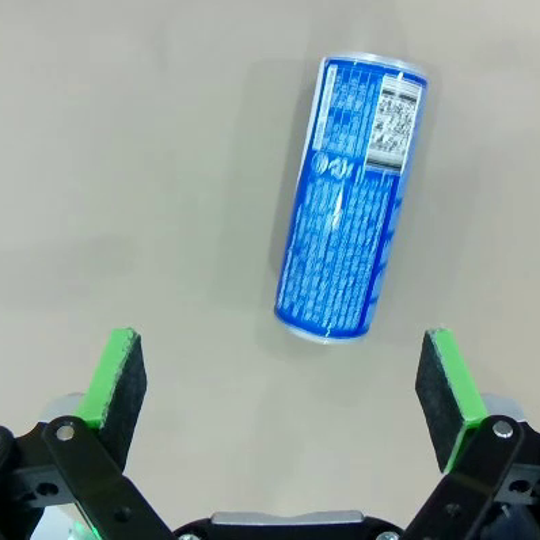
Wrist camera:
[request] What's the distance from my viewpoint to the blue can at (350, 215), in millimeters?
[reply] 222 millimeters from the camera.
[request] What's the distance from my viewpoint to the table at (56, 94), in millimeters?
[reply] 255 millimeters from the camera.
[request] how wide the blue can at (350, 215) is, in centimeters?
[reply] roughly 5.0 centimeters
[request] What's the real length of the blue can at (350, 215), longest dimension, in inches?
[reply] 5.3 inches.
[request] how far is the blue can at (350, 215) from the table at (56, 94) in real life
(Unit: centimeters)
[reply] Around 18.0 centimeters.
